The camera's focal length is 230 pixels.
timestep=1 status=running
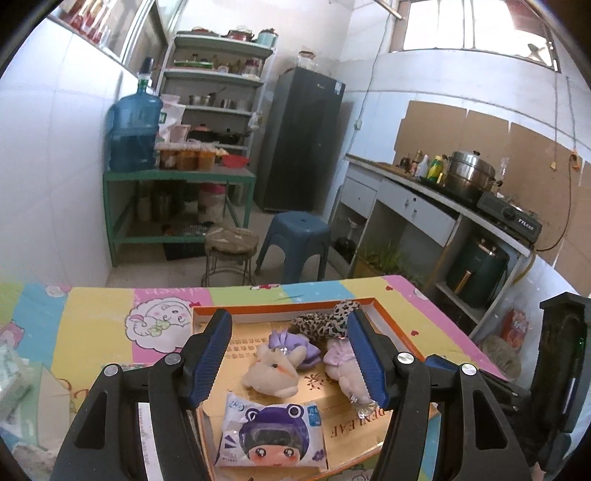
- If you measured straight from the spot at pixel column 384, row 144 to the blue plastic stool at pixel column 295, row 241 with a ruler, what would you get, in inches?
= 53.3
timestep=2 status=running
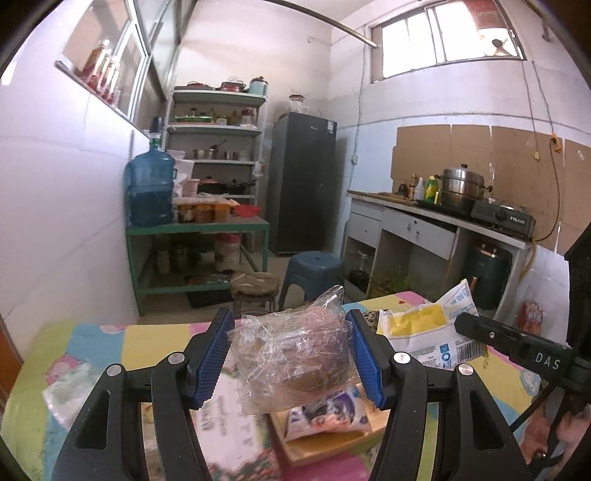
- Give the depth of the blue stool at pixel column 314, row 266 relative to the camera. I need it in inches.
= 46.2
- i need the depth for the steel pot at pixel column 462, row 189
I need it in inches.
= 34.0
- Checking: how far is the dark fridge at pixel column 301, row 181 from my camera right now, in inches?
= 88.7
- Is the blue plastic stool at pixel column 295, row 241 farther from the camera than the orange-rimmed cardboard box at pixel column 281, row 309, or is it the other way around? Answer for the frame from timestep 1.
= blue plastic stool
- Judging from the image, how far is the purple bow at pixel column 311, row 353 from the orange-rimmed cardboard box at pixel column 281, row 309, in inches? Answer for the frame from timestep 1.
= 3.4
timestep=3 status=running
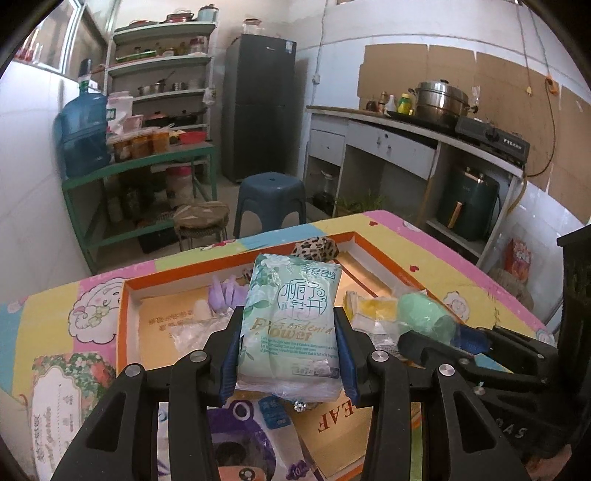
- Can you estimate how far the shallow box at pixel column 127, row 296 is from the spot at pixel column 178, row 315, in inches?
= 2.4
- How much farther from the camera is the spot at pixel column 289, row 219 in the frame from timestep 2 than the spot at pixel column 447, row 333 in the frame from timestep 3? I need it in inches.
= 87.1
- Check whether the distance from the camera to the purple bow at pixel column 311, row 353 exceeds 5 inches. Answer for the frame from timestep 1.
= yep
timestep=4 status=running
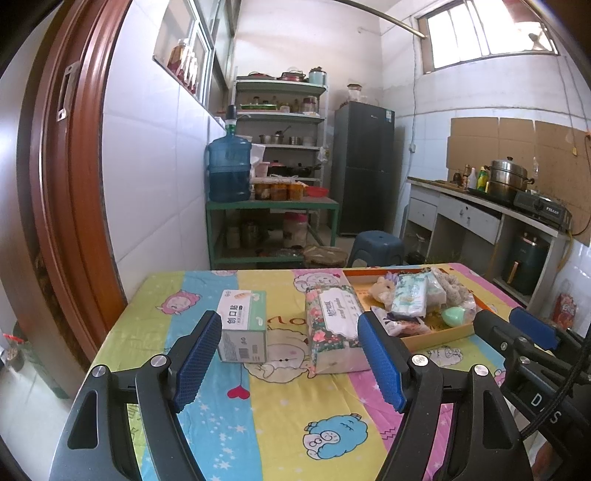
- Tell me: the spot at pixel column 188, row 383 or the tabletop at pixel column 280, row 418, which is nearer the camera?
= spot at pixel column 188, row 383
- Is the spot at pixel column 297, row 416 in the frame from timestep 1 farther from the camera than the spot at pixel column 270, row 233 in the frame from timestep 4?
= nope
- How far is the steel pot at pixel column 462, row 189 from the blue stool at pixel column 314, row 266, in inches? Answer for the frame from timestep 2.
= 34.6
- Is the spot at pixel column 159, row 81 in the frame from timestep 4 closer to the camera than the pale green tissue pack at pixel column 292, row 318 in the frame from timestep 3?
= nope
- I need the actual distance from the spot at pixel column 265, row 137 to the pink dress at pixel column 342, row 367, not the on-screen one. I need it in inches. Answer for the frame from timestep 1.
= 95.7
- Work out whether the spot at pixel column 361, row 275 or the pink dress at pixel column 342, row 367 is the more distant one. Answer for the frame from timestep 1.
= spot at pixel column 361, row 275
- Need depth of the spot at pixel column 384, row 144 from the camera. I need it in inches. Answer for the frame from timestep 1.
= 67.6
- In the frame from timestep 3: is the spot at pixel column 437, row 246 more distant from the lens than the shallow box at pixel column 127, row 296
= yep
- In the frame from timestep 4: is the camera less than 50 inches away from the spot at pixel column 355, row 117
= nope
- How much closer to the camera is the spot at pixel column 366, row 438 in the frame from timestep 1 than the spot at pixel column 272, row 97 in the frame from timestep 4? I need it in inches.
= 81.0
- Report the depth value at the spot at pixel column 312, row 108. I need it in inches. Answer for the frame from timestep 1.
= 72.8
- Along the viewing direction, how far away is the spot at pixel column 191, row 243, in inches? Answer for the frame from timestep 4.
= 38.1
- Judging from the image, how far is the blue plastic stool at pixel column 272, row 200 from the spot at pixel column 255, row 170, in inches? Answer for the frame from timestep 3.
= 53.2
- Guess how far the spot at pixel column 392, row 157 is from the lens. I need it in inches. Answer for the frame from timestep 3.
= 33.9
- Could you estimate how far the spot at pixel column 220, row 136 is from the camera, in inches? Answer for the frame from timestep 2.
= 86.7
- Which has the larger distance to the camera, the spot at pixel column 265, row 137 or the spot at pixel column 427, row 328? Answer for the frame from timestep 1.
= spot at pixel column 265, row 137
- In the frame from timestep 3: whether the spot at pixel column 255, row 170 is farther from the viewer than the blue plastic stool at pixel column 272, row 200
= yep
